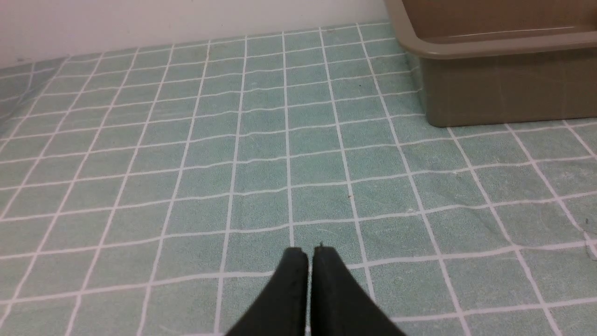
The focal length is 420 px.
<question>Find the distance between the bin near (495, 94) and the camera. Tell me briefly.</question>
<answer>The depth of the bin near (495, 94) is 0.34m.</answer>
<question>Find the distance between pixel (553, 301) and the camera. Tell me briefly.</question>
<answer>The depth of pixel (553, 301) is 0.24m.</answer>
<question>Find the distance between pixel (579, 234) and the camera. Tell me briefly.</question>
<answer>The depth of pixel (579, 234) is 0.28m.</answer>
